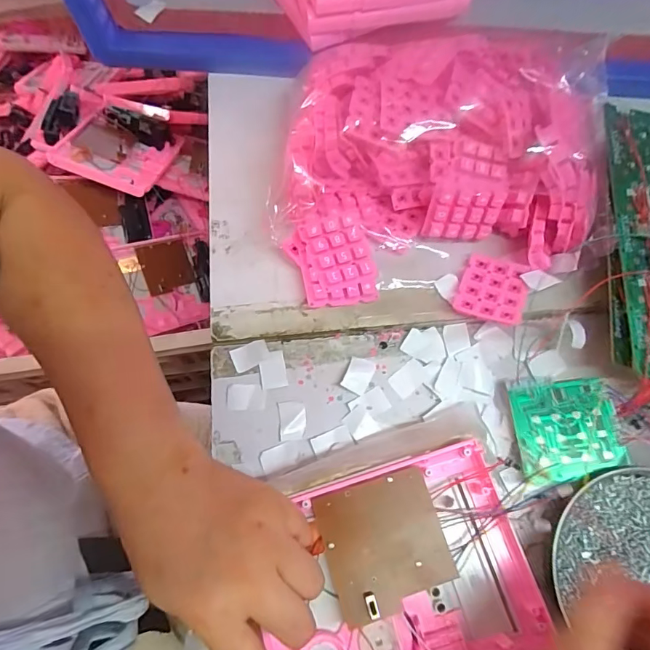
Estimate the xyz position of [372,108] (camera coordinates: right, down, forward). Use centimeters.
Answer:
(3.7, -16.8, 34.8)

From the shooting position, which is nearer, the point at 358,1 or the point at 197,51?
the point at 358,1

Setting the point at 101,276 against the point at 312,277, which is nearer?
the point at 101,276

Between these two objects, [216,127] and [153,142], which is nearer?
[216,127]

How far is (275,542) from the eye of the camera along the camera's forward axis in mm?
246

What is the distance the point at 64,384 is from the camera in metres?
0.27

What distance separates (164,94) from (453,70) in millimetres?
583

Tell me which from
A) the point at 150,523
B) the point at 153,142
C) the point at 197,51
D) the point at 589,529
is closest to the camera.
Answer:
the point at 150,523

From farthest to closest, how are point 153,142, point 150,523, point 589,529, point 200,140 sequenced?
point 200,140 → point 153,142 → point 589,529 → point 150,523

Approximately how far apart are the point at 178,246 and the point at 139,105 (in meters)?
0.23

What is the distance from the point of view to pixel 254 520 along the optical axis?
24.6 cm

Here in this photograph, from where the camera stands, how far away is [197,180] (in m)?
0.72

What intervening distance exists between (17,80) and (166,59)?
23.76 inches

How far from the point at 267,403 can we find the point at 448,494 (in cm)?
14.6

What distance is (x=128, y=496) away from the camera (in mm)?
244

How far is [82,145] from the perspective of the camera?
64.0 cm

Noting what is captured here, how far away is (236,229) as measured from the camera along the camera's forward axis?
39.5 cm

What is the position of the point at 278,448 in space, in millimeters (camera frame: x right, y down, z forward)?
(-35, 92, 335)

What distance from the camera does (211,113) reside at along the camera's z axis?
1.438 ft

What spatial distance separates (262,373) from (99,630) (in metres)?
0.19

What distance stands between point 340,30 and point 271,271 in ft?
0.81

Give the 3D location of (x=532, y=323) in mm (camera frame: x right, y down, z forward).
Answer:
(170, -1, 367)

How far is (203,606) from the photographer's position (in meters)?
0.22
